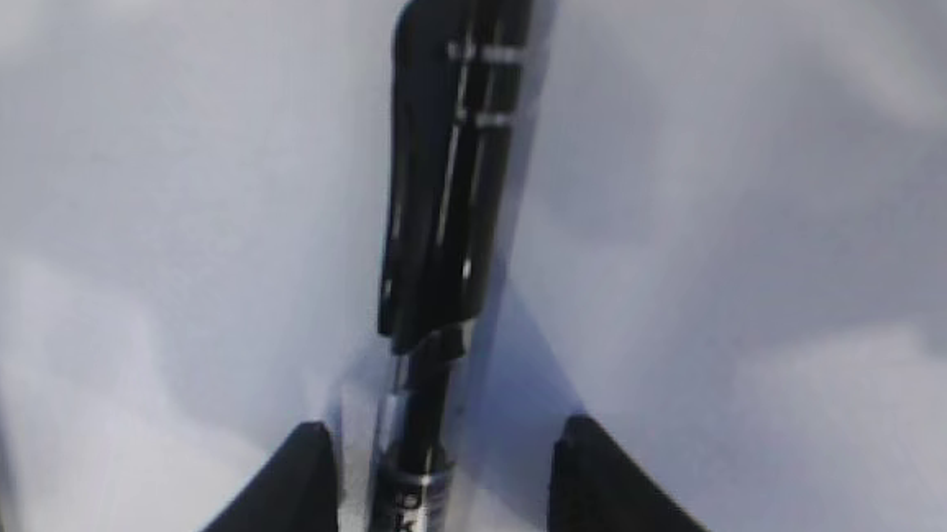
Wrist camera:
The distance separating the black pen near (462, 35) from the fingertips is 6.0 centimeters.
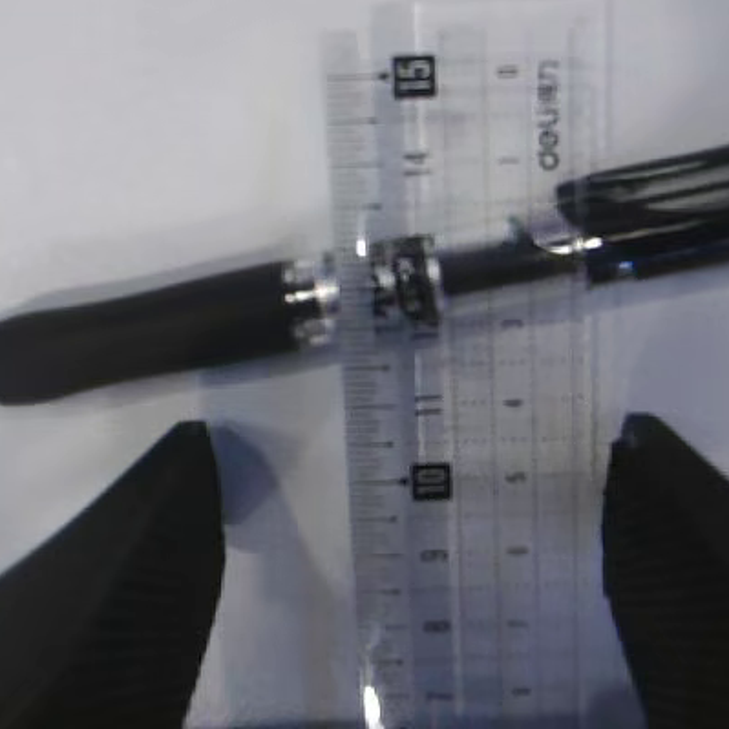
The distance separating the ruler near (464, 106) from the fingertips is 4.6 centimeters.
